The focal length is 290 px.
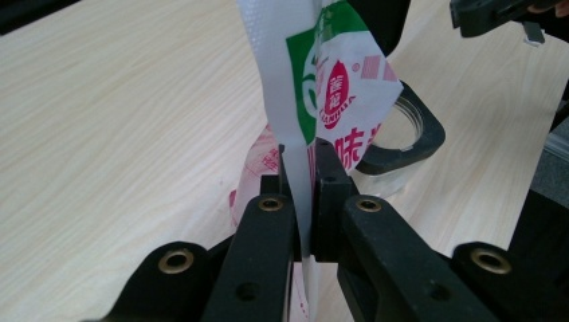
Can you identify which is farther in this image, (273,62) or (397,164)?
(397,164)

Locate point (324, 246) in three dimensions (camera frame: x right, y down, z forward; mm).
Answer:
(12, 25, 86)

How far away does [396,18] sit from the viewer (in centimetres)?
21.5

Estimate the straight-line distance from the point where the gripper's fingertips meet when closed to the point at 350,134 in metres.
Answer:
0.041

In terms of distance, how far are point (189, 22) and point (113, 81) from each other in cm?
13.7

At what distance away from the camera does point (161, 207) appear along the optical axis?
0.850 feet

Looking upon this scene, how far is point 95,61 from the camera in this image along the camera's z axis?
0.355 m

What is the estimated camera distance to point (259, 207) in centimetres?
7.6

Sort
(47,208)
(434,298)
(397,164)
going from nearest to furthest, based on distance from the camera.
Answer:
(434,298) < (397,164) < (47,208)

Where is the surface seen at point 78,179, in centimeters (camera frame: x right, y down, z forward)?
(-19.3, 1.7, 27.0)

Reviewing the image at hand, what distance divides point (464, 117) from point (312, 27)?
335 millimetres

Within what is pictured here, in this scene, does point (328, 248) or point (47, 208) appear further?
point (47, 208)

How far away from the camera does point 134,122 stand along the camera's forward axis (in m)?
0.307

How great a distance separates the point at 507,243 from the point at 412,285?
0.902 ft

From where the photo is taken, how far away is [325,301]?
225 millimetres

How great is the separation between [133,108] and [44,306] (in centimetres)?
19.6

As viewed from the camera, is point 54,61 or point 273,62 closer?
point 273,62

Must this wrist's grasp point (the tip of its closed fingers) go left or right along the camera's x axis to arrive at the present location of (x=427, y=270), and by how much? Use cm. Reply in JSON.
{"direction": "right", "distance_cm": 1.7}

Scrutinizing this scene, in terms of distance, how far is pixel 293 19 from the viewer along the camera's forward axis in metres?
0.061

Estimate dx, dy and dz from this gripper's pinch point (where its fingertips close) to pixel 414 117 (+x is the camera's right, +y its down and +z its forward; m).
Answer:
(0.091, -0.036, 0.116)

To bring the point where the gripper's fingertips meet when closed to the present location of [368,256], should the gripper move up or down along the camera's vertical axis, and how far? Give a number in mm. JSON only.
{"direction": "down", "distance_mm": 18}

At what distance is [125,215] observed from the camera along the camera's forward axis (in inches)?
10.00

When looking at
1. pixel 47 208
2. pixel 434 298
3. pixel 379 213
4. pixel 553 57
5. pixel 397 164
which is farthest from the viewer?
pixel 553 57

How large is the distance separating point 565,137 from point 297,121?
60.46 inches

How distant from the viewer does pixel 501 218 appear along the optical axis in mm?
267

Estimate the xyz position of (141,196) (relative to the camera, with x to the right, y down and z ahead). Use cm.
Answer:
(-13.0, 3.2, 26.4)

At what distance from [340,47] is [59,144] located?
30.3 centimetres
